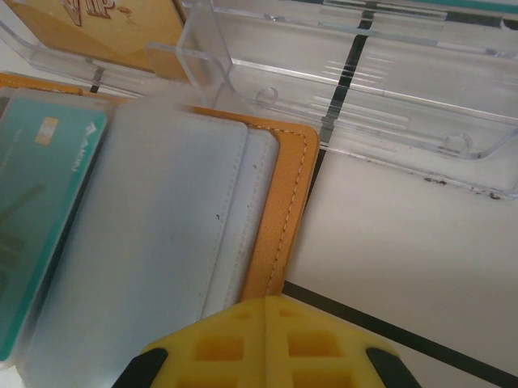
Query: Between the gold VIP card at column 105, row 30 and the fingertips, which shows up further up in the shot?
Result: the gold VIP card at column 105, row 30
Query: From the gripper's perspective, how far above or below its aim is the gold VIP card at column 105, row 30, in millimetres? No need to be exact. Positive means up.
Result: 75
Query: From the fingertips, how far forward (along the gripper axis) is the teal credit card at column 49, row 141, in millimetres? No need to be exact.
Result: 48
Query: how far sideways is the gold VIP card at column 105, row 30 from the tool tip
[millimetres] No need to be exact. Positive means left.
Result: 56
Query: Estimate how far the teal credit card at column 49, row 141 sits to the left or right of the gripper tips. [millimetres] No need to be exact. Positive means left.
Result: 81
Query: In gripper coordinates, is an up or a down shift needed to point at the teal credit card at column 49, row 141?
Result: up
